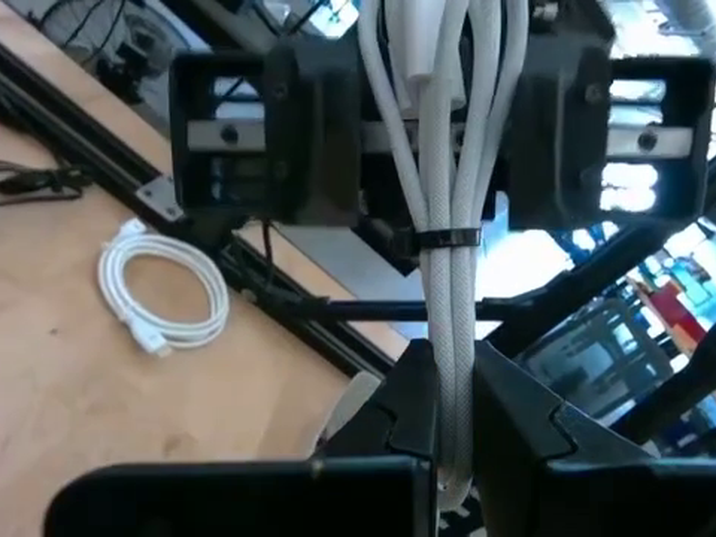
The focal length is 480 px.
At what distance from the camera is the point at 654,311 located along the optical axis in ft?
12.018

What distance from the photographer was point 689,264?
4.178 m

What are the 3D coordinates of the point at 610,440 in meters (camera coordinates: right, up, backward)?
(0.033, -0.022, -0.060)

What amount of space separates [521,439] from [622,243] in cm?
53.4

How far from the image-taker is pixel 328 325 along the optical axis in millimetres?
659

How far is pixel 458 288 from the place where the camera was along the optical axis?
0.305 ft

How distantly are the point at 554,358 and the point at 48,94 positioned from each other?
2.660 m

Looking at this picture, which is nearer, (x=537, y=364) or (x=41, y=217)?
(x=41, y=217)

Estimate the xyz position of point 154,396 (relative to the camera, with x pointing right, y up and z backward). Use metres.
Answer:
(-0.175, -0.111, -0.434)

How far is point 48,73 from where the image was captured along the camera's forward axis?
62.8 cm

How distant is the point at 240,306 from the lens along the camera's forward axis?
1.934 ft

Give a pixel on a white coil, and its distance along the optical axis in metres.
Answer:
(164,294), 0.521 metres

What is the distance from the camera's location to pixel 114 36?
1.823 m

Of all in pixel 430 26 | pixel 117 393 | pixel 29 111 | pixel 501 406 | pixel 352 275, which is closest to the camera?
pixel 501 406

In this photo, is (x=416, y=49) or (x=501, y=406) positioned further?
(x=416, y=49)

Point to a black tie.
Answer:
[443,240]

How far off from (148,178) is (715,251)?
16.729 feet

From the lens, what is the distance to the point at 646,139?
0.149 m

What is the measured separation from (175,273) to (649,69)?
0.505 metres
